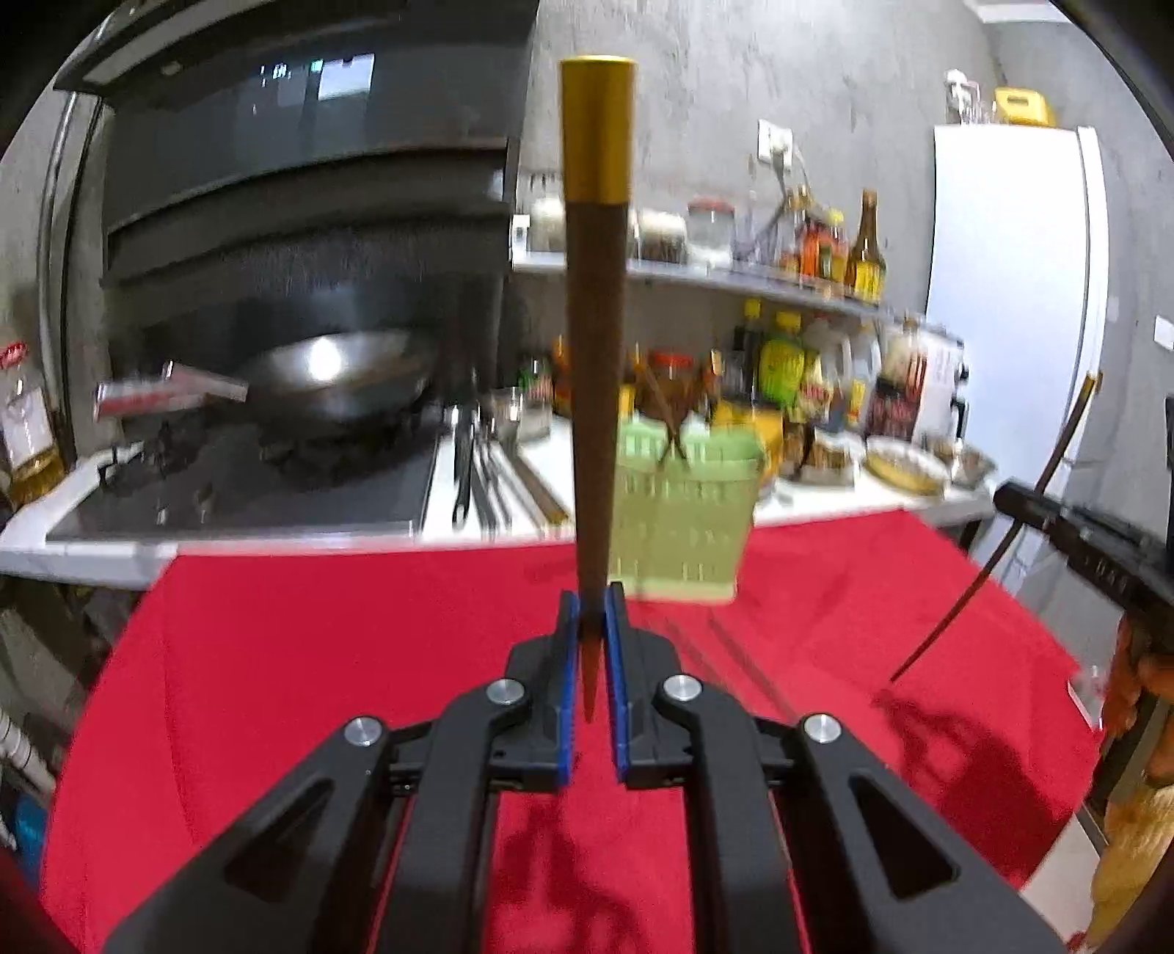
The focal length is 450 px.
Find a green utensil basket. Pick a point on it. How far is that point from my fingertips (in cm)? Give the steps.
Where the fingertips would meet: pixel (585, 612), depth ~ 13.1 cm
Green utensil basket: pixel (682, 518), depth ~ 36.2 cm
Forward = object depth - fingertip depth = 36.2 - 13.1 = 23.1 cm
Right of the fingertips ~ 7.9 cm
Down from the fingertips ~ -1.5 cm
Total distance = sqrt(forward**2 + right**2 + down**2) = sqrt(23.1**2 + 7.9**2 + (-1.5)**2) = 24.5 cm
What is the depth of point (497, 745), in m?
0.07
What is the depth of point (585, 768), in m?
0.24
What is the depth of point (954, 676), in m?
0.29
